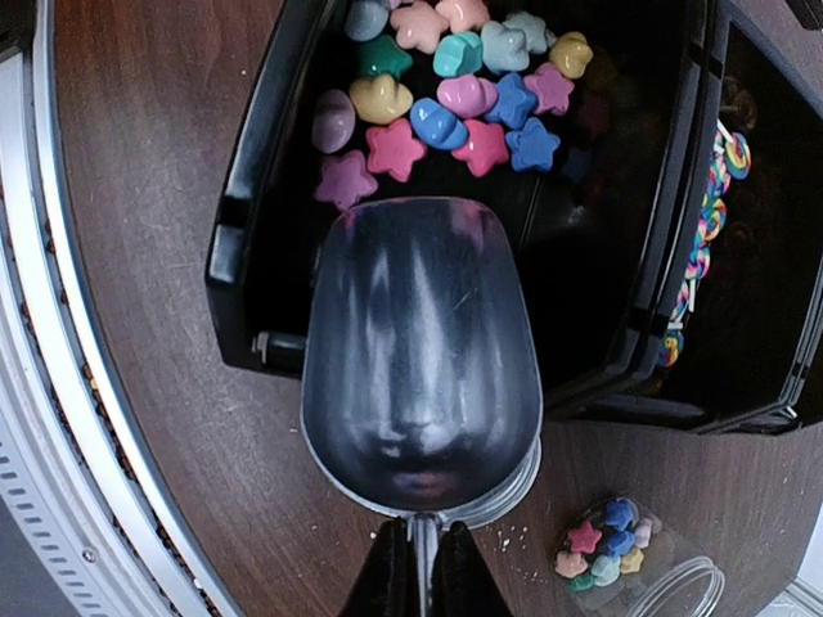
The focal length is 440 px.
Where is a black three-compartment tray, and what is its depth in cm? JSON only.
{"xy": [601, 238], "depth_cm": 13.7}
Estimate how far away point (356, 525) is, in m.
0.232
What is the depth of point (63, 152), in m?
0.163
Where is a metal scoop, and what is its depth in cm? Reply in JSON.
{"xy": [425, 397], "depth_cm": 9.2}
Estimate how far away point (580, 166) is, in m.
0.152
